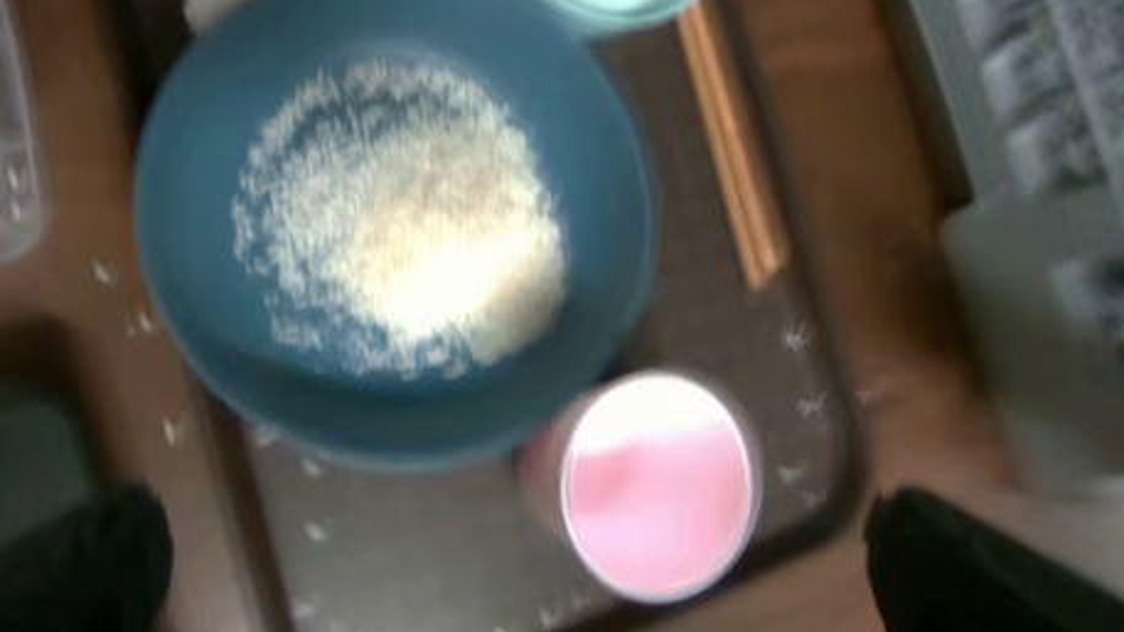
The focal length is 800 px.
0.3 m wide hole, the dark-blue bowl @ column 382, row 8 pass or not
yes
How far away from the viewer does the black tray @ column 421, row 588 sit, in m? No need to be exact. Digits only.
0.34
